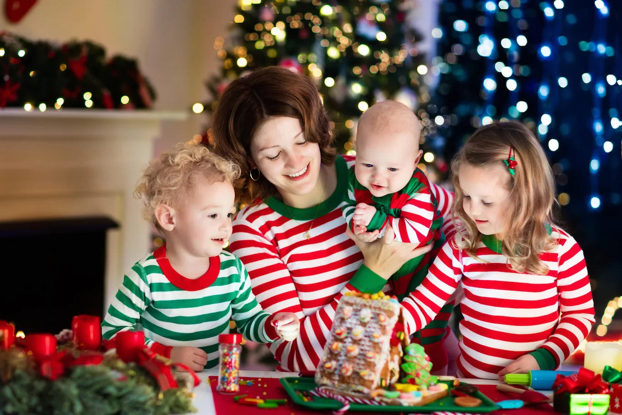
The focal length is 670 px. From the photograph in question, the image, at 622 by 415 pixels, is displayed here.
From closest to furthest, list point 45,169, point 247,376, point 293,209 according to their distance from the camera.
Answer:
1. point 247,376
2. point 293,209
3. point 45,169

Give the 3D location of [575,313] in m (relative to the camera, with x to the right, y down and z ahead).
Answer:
(0.65, 0.26, 1.67)

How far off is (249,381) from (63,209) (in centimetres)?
233

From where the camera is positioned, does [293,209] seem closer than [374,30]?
Yes

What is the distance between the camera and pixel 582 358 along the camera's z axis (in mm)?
3920

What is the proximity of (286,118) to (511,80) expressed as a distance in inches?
104

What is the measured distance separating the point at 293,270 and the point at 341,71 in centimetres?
181

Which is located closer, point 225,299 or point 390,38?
point 225,299

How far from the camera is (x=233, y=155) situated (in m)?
1.83

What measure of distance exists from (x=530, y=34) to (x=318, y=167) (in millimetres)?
2700

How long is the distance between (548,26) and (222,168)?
295cm

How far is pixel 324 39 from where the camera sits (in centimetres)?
341

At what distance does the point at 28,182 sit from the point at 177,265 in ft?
6.43

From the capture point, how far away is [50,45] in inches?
125

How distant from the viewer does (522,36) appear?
4.00 meters

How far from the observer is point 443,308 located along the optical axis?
188cm

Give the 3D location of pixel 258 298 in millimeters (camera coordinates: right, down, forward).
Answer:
(-143, 248, 1847)

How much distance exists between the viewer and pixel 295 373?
1.59 metres

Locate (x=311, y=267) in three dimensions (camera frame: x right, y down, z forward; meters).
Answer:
(0.00, 0.17, 1.87)

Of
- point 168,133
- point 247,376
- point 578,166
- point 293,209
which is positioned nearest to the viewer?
point 247,376

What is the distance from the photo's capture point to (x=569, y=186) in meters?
4.02

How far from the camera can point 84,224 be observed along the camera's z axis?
11.2ft

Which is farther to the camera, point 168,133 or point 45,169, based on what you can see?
point 168,133
